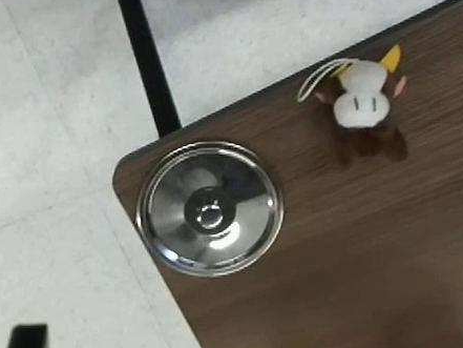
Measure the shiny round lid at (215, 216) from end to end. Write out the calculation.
Real span ≈ 9.4 cm
Edges: (161, 161), (257, 258)
Span in pixels = sqrt((257 - 161)^2 + (258 - 161)^2) = 136 px
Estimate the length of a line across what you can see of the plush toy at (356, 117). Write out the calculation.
Real span ≈ 6.1 cm
Edges: (346, 59), (364, 156)
Span in pixels = sqrt((364 - 346)^2 + (156 - 59)^2) = 99 px
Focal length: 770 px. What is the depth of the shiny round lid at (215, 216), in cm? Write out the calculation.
Distance = focal length * real span / span in pixels = 770 * 9.4 / 136 = 53.2 cm
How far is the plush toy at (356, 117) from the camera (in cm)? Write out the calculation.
Distance = focal length * real span / span in pixels = 770 * 6.1 / 99 = 47.4 cm
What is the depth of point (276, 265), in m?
0.541
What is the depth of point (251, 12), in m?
1.145
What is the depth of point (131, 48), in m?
1.201
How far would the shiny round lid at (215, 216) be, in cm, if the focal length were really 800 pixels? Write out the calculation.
Distance = focal length * real span / span in pixels = 800 * 9.4 / 136 = 55.3 cm
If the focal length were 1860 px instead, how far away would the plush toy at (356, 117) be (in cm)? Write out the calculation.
Distance = focal length * real span / span in pixels = 1860 * 6.1 / 99 = 114.6 cm
